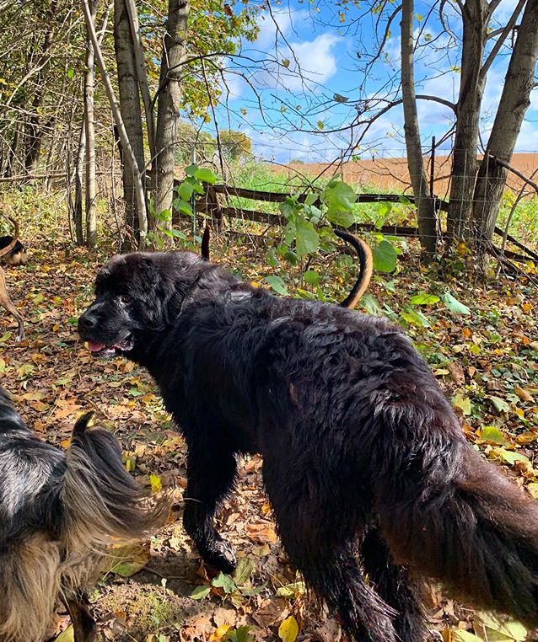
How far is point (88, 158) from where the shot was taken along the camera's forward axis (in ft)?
28.3

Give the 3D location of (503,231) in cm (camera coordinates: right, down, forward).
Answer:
(345, -132, 689)

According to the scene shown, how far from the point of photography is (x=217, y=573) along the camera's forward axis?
7.94 ft

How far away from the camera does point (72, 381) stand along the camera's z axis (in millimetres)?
4406

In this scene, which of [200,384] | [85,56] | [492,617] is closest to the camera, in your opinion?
[492,617]

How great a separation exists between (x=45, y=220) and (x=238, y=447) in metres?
11.6

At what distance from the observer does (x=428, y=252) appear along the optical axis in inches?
273

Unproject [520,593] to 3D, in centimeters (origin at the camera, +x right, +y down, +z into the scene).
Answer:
(57, 62, 106)

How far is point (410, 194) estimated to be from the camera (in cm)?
771

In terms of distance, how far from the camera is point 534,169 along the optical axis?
657cm

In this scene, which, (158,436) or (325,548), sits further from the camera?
(158,436)

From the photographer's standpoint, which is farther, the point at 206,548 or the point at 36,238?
the point at 36,238

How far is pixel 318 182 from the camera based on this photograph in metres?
5.54

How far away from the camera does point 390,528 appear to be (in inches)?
50.4

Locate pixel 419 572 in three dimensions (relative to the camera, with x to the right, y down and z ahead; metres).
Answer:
(0.41, 0.68, 1.26)

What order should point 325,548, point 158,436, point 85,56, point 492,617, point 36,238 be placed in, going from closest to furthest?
point 492,617
point 325,548
point 158,436
point 85,56
point 36,238

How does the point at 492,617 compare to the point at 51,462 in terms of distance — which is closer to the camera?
the point at 492,617

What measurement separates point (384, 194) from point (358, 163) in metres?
1.37

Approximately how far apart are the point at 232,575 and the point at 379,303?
106 inches

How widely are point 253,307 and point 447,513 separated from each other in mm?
1188

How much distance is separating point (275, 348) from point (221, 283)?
866 millimetres

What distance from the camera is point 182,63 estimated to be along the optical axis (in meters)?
6.00

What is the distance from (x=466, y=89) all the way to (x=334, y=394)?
6.58 m
